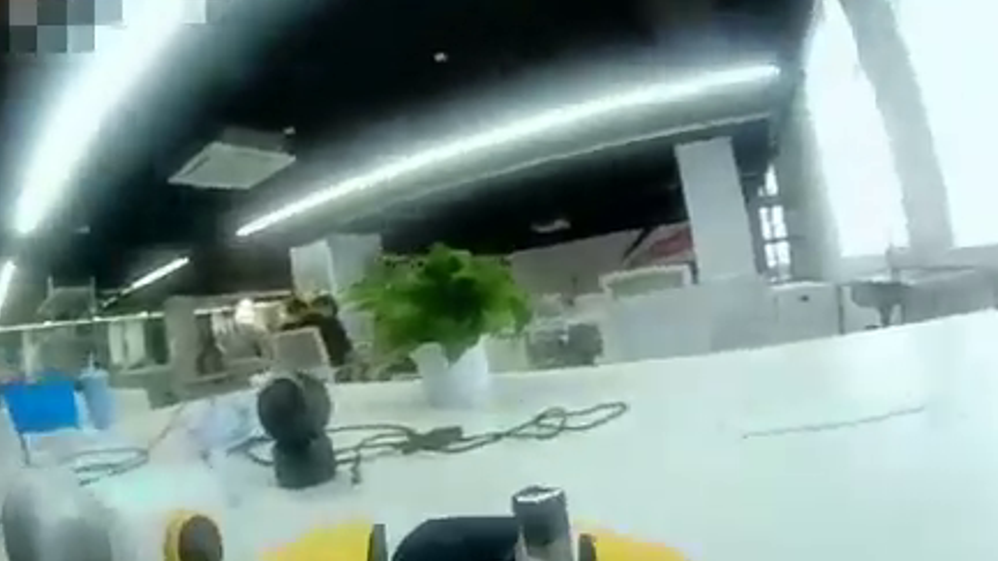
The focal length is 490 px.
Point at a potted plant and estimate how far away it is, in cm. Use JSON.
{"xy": [437, 301], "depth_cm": 88.7}
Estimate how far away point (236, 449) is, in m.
0.71
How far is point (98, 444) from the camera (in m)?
0.77
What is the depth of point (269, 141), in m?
3.42
